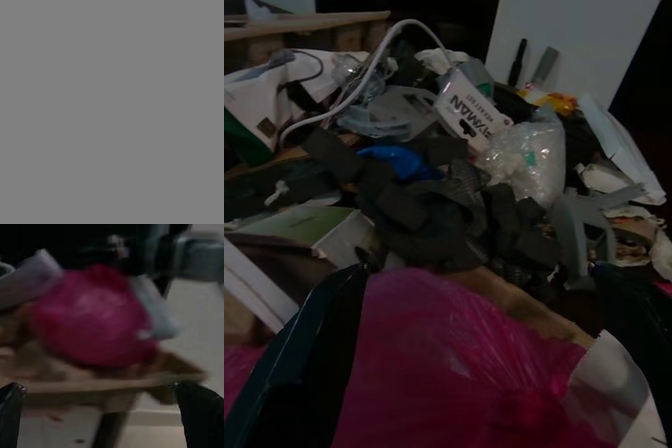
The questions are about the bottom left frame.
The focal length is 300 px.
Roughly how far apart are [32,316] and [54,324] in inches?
1.19

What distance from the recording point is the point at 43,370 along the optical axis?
15.02 inches

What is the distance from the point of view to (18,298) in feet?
1.427

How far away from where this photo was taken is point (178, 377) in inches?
16.97

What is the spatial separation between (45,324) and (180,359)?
0.207m

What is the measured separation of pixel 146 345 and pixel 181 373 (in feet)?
0.210

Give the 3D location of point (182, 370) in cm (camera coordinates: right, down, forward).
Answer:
(10.0, 5.1, 45.2)

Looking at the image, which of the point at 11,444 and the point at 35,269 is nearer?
the point at 11,444

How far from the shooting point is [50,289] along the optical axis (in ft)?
1.334

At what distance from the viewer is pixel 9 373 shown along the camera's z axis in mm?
367

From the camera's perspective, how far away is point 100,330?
402 mm

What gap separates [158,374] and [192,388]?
35.1 centimetres

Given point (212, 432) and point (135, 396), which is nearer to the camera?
point (212, 432)

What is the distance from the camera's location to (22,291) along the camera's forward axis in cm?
42.8

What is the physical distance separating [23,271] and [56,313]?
8.4cm

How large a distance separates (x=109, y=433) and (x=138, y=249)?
330mm

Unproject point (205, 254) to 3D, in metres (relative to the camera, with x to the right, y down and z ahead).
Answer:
(0.107, -0.095, 0.380)

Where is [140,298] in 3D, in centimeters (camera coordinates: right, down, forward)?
(3.8, -5.1, 42.5)

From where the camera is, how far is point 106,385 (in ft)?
1.245

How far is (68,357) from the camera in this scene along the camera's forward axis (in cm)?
41.0

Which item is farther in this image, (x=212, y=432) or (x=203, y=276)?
(x=203, y=276)
